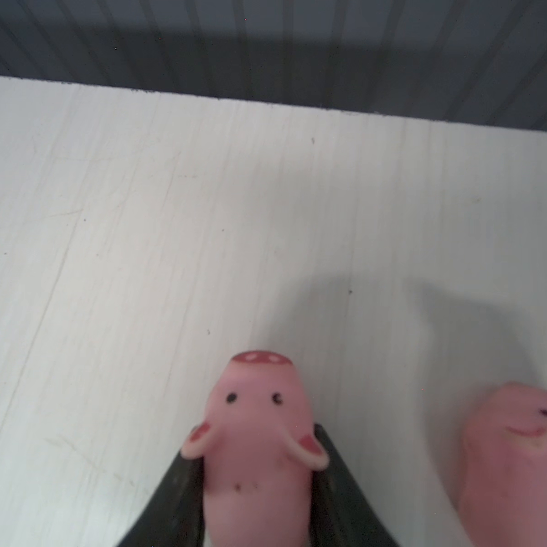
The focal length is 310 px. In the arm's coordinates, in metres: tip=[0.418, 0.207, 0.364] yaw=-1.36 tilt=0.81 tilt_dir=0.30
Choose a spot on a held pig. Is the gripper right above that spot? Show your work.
Held pig: at (259, 426)
Going straight down, the gripper lands at: (255, 441)
Gap right in the picture ≈ 0.002 m
Gap up in the picture ≈ 0.007 m
Picture right, in the arm's axes = (cos(yaw), sin(yaw)) = (cos(-1.36), sin(-1.36)) = (0.209, -0.978)
Picture up, in the arm's axes = (-sin(yaw), cos(yaw)) = (0.978, 0.209)
Move = gap right × picture right + gap up × picture up = 0.002 × (0.209, -0.978) + 0.007 × (0.978, 0.209) = (0.007, 0.000) m
Goal = tip + move = (0.418, 0.207) + (0.007, 0.000) = (0.425, 0.207) m
Length of the move = √(0.007² + 0.000²) = 0.007 m
Lined up (within 0.02 m)? 0.007 < 0.02, so yes
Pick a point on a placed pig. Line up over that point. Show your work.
Placed pig: at (538, 455)
Going straight down, the gripper lands at: (255, 441)
Gap right in the picture ≈ 0.067 m
Gap up in the picture ≈ 0.001 m
Picture right, in the arm's axes = (cos(yaw), sin(yaw)) = (cos(-1.36), sin(-1.36)) = (0.209, -0.978)
Picture up, in the arm's axes = (-sin(yaw), cos(yaw)) = (0.978, 0.209)
Move = gap right × picture right + gap up × picture up = 0.067 × (0.209, -0.978) + 0.001 × (0.978, 0.209) = (0.015, -0.065) m
Goal = tip + move = (0.418, 0.207) + (0.015, -0.065) = (0.433, 0.142) m
Length of the move = √(0.015² + (-0.065)²) = 0.067 m
Lined up to begin with (within 0.02 m)? 0.067 ≥ 0.02, so no
